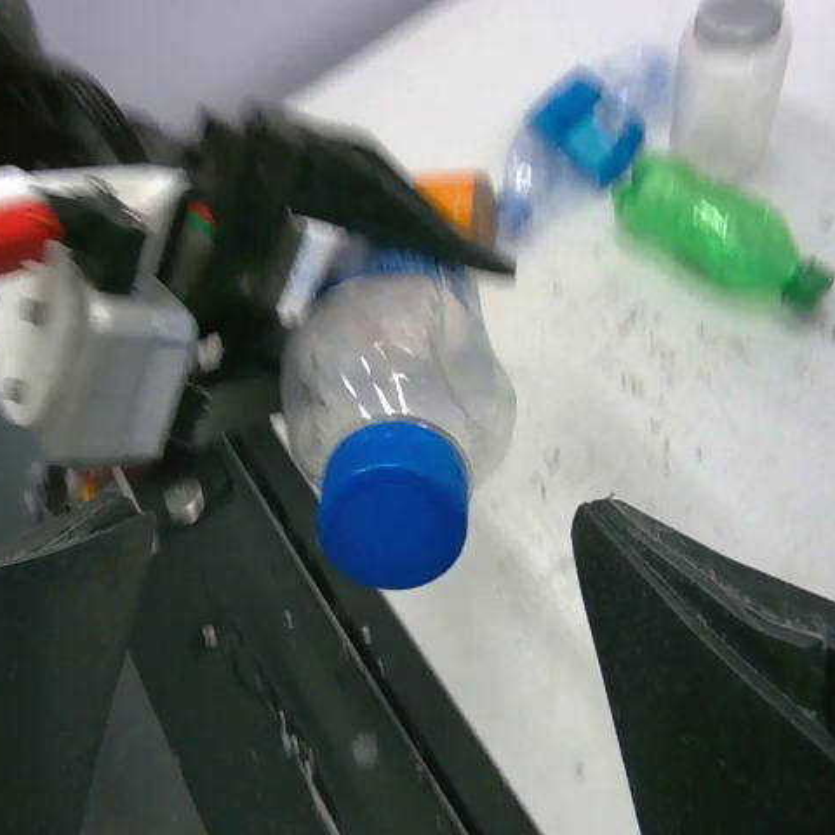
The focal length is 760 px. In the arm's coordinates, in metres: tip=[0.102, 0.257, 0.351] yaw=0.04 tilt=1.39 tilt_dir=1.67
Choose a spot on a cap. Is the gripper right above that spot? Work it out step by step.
Cap: at (397, 487)
Where the gripper would land: (358, 508)
Offset right in the image ≈ 0.011 m
Offset up in the image ≈ 0.000 m
Image right, in the arm's axes = (cos(yaw), sin(yaw)) = (cos(0.04), sin(0.04)) = (0.999, 0.040)
Image up, in the arm's axes = (-sin(yaw), cos(yaw)) = (-0.040, 0.999)
Move = offset right · image right + offset up · image up = 0.011 · (0.999, 0.040) + 0.000 · (-0.040, 0.999) = (0.011, 0.000) m
New position = tip + move = (0.102, 0.257) + (0.011, 0.000) = (0.113, 0.257) m
Distance to move = √(0.011² + 0.000²) = 0.011 m
Lined up (within 0.02 m)? 0.011 < 0.02, so yes
